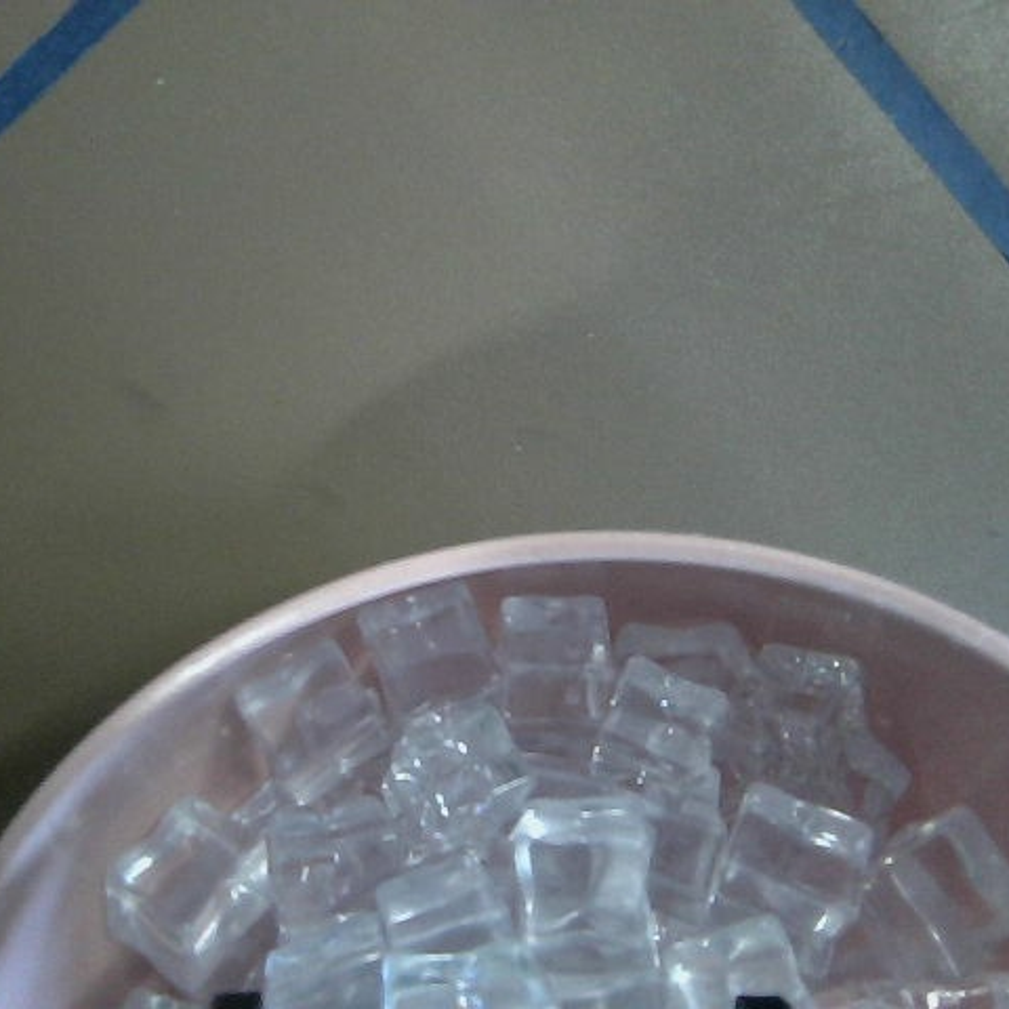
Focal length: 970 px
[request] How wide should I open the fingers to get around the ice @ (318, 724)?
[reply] The true width of the ice @ (318, 724) is 2.4 cm.
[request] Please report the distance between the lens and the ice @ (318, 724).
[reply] From the lens, the ice @ (318, 724) is about 18.1 cm away.
